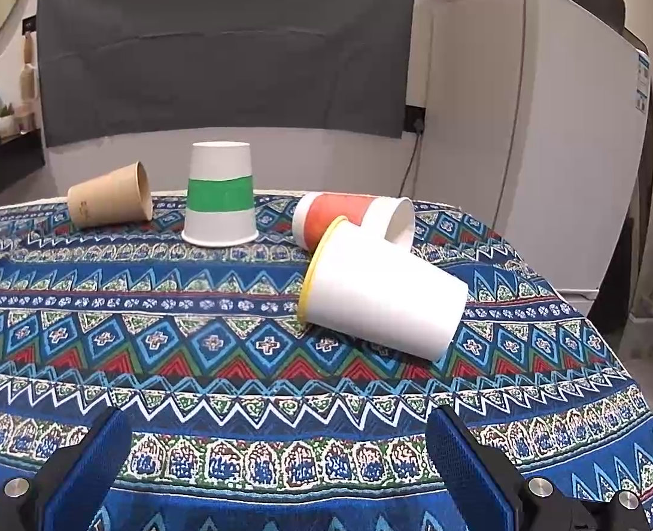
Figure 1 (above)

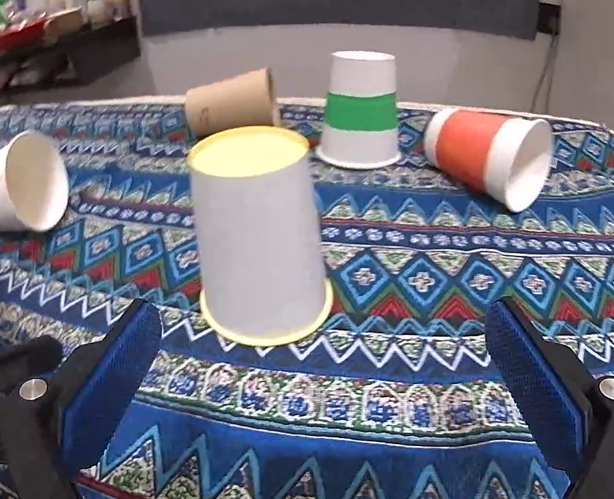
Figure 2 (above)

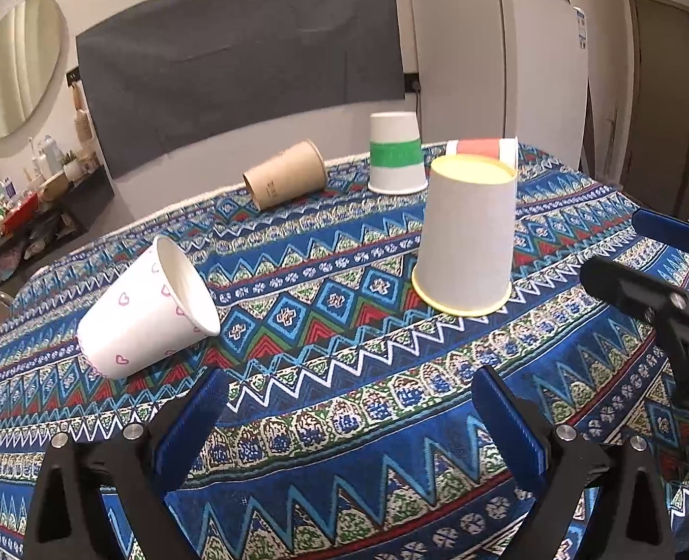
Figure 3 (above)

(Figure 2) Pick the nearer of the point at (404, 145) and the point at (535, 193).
the point at (535, 193)

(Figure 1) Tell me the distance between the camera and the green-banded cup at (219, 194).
That's 31.3 cm.

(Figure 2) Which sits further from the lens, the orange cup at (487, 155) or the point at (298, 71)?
It would be the point at (298, 71).

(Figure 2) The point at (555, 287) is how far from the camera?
Maybe 22.4 cm.

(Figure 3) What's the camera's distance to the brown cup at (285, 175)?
32.6 cm.

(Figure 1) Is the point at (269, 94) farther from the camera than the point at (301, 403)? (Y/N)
Y

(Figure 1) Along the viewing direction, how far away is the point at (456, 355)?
The camera is 23.8 cm from the point at (456, 355).

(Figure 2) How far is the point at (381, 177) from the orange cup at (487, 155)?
It comes to 9.3 cm.

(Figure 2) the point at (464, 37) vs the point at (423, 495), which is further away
The point at (464, 37) is further.

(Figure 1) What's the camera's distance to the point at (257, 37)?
Roughly 91.5 cm.

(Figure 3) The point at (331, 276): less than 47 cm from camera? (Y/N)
Y

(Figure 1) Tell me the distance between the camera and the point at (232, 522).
The point at (232, 522) sits about 12.0 cm away.

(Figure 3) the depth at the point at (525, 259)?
Approximately 23.3 cm.

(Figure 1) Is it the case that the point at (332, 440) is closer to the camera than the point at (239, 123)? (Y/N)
Y

